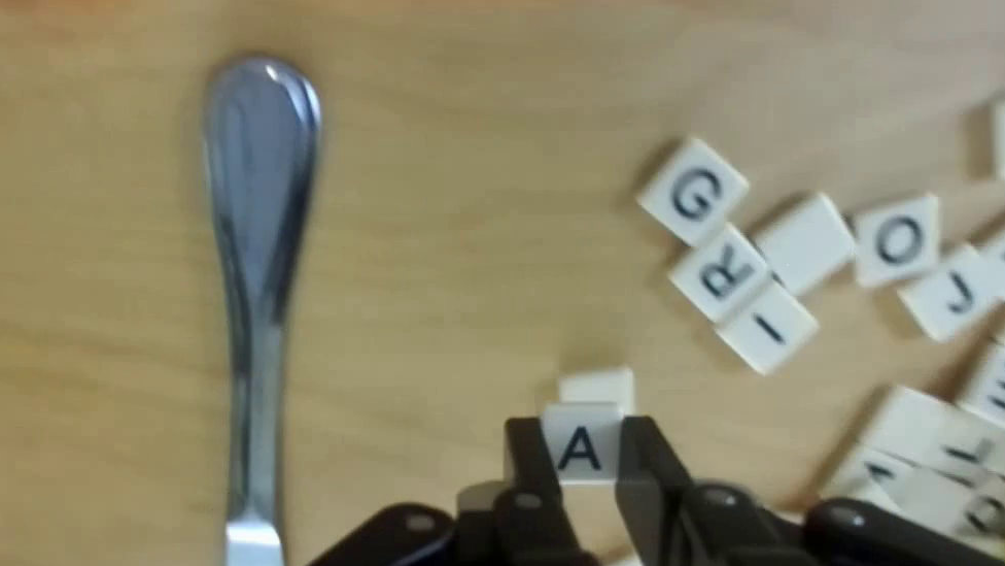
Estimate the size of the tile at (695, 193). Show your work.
Actual size ≈ 1.9 cm
Opposite edges: (664, 167), (725, 219)
Size in the image = √((725 − 664)² + (219 − 167)²) = 80 px
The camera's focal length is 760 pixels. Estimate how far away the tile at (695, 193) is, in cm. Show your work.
Distance from the camera = focal length × actual size / size in the image = 760 × 1.9 / 80 = 18.1 cm
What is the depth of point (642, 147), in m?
0.17
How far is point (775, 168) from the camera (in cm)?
17.6
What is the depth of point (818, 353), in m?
0.19
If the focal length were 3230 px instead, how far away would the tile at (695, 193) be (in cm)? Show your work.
Distance from the camera = focal length × actual size / size in the image = 3230 × 1.9 / 80 = 76.7 cm
